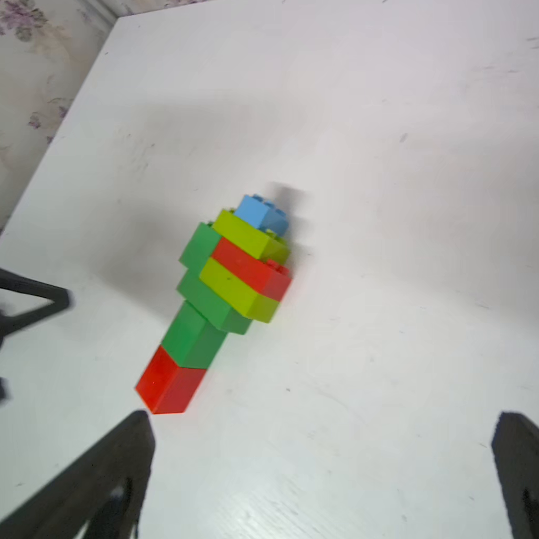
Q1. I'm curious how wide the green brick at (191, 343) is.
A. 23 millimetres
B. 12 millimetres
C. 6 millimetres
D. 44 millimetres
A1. D

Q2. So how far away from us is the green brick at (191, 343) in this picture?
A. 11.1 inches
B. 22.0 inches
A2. A

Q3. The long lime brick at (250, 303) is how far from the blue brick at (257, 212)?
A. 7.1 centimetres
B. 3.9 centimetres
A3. A

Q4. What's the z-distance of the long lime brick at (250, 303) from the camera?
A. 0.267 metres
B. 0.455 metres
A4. A

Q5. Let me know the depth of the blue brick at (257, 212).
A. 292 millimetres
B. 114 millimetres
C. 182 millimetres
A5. A

